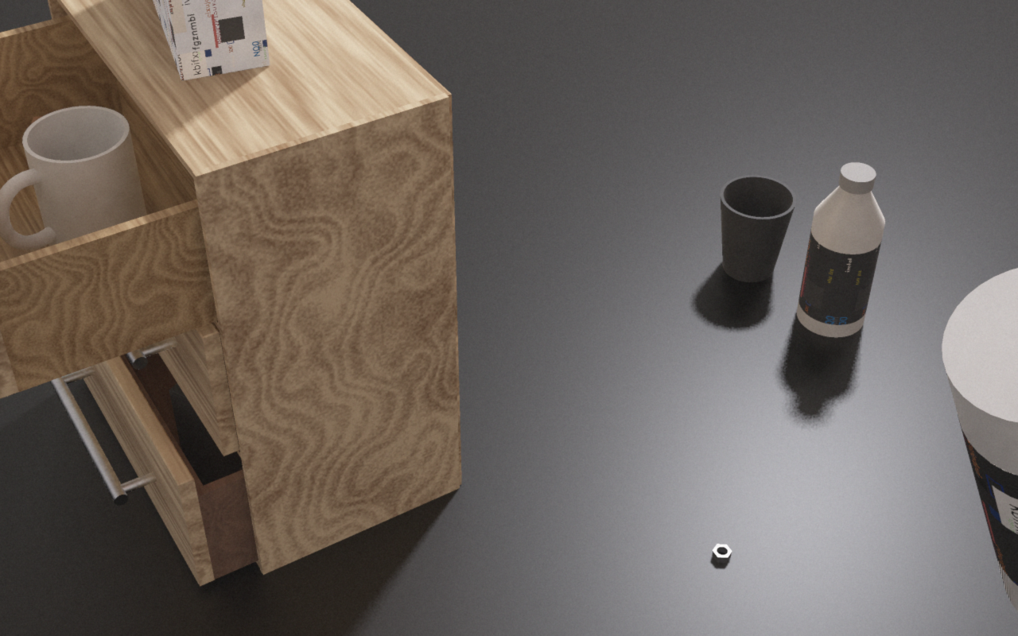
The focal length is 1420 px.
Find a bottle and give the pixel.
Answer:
(841,255)

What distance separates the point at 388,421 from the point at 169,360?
17.0 centimetres

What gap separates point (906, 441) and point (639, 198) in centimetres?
40.7

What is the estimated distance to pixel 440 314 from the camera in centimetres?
104.0

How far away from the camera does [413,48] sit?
1.71 meters

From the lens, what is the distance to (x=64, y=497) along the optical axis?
1.16 meters

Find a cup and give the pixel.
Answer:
[751, 234]

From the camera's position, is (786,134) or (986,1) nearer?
(786,134)

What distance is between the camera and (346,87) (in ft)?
3.07

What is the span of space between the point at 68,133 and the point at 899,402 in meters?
0.73

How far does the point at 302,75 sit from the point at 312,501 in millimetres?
329

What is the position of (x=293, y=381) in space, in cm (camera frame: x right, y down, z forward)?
(-15.1, 4.4, 99.9)

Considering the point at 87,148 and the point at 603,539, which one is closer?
the point at 87,148

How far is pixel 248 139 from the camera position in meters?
0.89

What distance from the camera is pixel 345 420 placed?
1050 mm

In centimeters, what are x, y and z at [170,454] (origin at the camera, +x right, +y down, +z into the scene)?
(-24.5, 9.9, 103.1)

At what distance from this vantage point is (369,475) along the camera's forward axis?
1100 mm

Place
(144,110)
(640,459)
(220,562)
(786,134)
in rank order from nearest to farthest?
(144,110)
(220,562)
(640,459)
(786,134)

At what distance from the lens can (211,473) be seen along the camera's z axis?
114.2 centimetres
